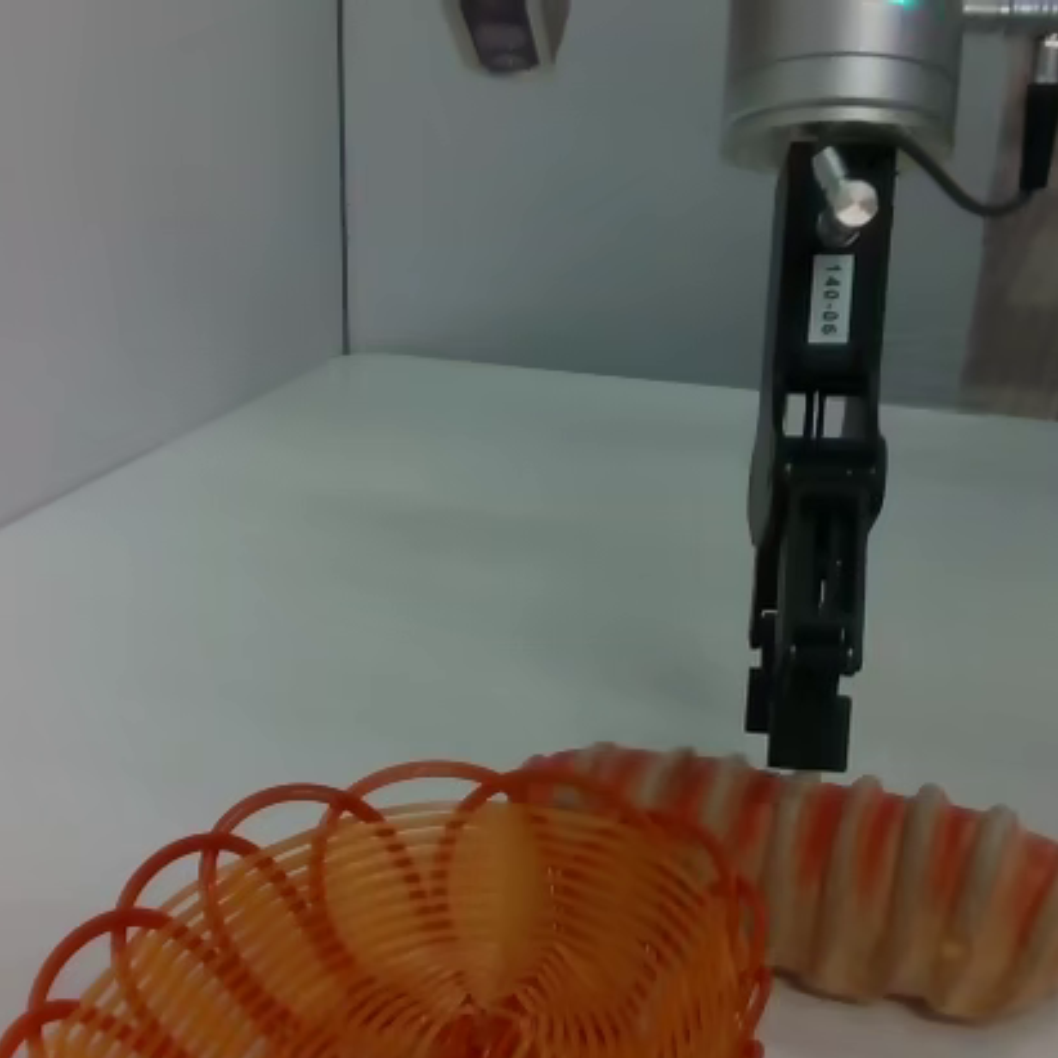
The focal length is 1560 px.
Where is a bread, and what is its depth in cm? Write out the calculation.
Pixel: (879, 868)
Edges: (788, 978), (827, 781)
Size in the image = sqrt((827 - 788)^2 + (978 - 781)^2) = 201 px
Physical size ≈ 4.9 cm
Depth = focal length * physical size / size in the image = 1560 * 4.9 / 201 = 38.0 cm
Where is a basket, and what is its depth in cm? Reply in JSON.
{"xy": [392, 1033], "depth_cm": 33.9}
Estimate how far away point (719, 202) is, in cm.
81.7
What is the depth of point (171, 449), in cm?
74.5
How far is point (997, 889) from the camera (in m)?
0.352
